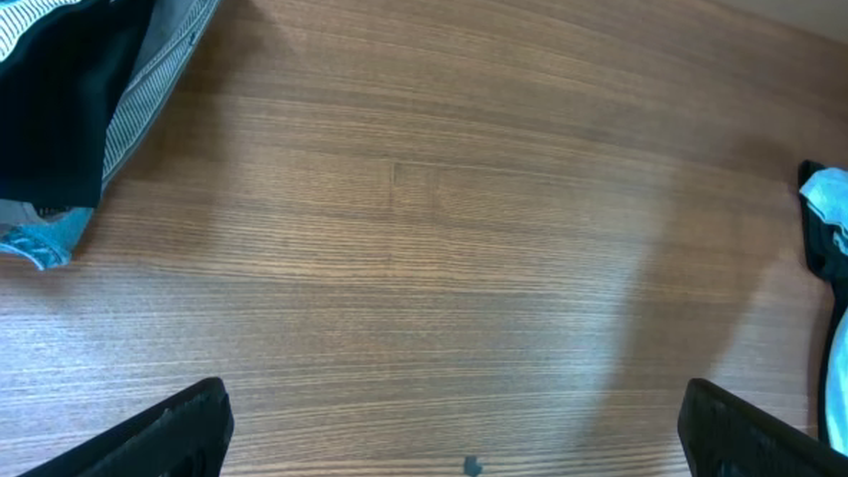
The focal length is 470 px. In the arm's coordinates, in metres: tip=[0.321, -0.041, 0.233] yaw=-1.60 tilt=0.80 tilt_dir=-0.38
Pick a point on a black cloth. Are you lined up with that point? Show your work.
Black cloth: at (68, 65)
Where the gripper would land if lowered vertically: (336, 382)
Gap right in the image: about -0.141 m
Gap up in the image: about 0.137 m
Image right, in the arm's axes = (cos(yaw), sin(yaw)) = (cos(-1.60), sin(-1.60)) = (-0.029, -1.000)
Image up, in the arm's axes = (-sin(yaw), cos(yaw)) = (1.000, -0.029)
Move = gap right * image right + gap up * image up = -0.141 * (-0.029, -1.000) + 0.137 * (1.000, -0.029) = (0.141, 0.137) m
Goal = tip + move = (0.321, -0.041) + (0.141, 0.137) = (0.462, 0.096) m
Distance to move = sqrt(0.141^2 + 0.137^2) = 0.197 m
Lined up (within 0.02 m)? 0.197 >= 0.02, so no
